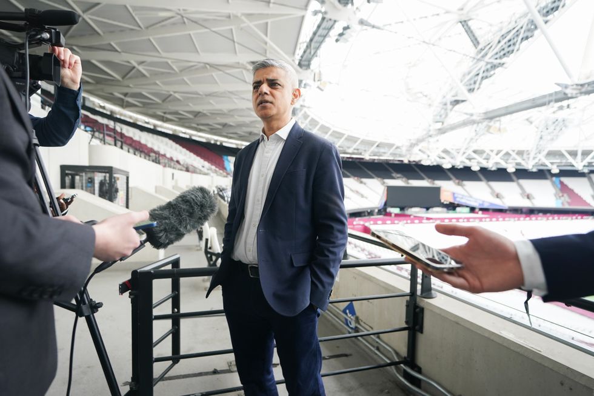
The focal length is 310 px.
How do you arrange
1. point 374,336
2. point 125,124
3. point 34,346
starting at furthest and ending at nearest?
point 125,124
point 374,336
point 34,346

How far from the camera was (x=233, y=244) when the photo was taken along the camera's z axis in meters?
1.55

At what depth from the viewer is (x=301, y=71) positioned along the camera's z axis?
39.9 feet

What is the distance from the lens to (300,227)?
1.41m

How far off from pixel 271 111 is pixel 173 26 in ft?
39.1

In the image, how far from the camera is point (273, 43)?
37.1ft

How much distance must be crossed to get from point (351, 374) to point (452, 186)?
121 feet

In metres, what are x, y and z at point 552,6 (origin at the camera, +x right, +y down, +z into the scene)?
(7.87, -5.89, 9.56)

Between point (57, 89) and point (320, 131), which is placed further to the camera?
point (320, 131)

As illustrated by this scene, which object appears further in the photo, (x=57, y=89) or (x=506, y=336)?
(x=506, y=336)

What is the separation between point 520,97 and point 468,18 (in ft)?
34.6

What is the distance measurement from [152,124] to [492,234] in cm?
3020

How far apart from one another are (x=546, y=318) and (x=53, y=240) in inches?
104

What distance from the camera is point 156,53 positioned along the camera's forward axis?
13.0 m

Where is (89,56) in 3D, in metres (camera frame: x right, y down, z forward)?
(-8.71, -5.96, 13.03)

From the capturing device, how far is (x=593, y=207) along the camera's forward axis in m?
30.5

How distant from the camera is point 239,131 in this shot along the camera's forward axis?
29547mm

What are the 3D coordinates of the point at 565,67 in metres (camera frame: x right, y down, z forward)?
(7.47, -3.64, 8.65)

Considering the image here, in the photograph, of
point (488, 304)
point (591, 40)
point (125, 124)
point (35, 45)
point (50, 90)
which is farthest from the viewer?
point (125, 124)

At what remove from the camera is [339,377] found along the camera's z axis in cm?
238

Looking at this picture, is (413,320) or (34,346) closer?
(34,346)

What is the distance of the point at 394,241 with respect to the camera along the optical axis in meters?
0.94

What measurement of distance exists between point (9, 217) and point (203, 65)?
16661 millimetres
